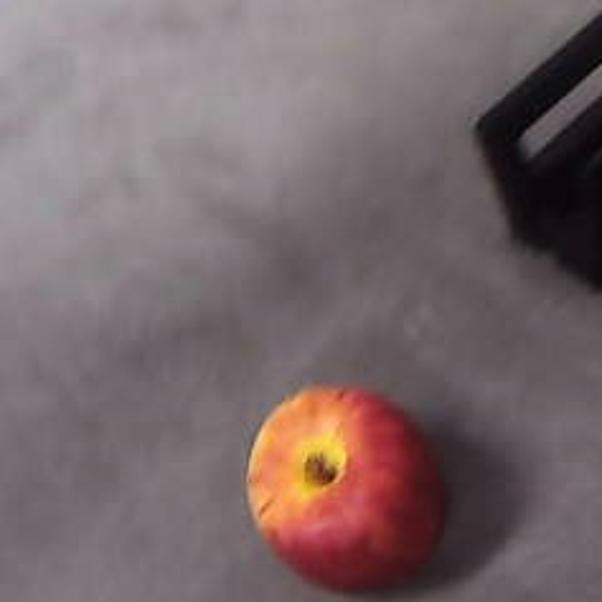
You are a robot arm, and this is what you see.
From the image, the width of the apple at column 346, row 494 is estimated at 0.072m.
